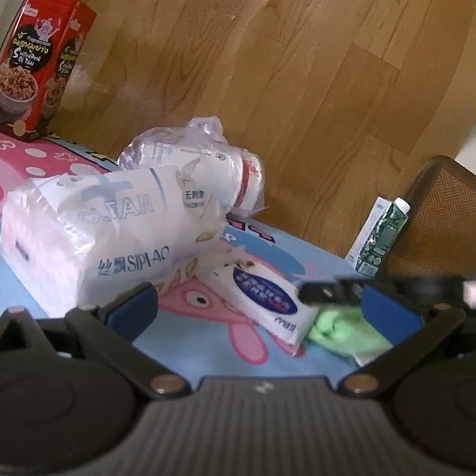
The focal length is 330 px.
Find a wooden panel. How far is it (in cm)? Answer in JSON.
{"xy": [300, 62], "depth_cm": 46.3}
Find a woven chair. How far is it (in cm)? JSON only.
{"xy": [454, 216], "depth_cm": 52.3}
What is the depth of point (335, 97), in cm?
47.9
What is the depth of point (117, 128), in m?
0.48
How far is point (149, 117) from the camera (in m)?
0.48
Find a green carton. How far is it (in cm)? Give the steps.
Location: (381, 237)
Edges: (362, 226), (394, 243)
Size in the image = √((394 - 362)² + (243 - 226)²) = 36 px
True size ≈ 5.7 cm
Depth = focal length × true size / size in the image = 330 × 5.7 / 36 = 52.2 cm
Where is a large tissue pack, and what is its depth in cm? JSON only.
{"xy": [89, 233], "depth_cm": 13.6}
